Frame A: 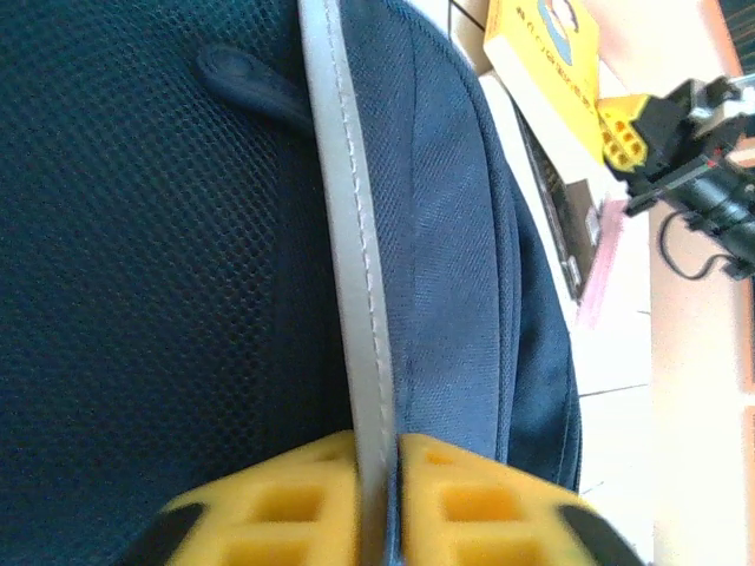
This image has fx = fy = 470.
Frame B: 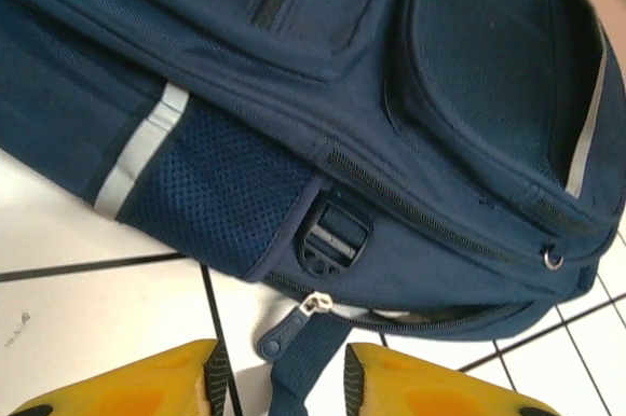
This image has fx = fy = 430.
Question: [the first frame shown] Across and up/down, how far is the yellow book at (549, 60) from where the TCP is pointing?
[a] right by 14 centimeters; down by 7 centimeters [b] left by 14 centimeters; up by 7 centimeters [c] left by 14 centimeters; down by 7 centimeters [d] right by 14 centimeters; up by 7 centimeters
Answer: [d] right by 14 centimeters; up by 7 centimeters

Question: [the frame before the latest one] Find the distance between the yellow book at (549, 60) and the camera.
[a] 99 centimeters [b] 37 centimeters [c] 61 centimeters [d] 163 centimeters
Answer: [b] 37 centimeters

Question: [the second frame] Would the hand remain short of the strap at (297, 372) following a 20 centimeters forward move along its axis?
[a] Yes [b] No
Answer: [b] No

